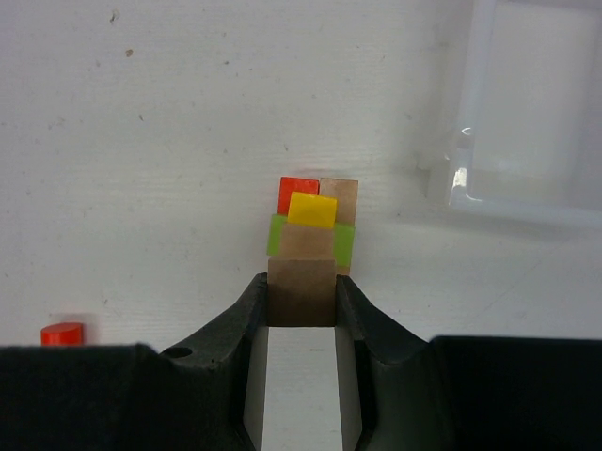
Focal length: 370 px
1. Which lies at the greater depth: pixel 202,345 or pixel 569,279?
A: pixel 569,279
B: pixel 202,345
A
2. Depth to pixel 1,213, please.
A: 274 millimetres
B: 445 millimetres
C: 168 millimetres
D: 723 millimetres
A
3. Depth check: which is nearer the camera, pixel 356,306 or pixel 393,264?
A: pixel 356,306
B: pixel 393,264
A
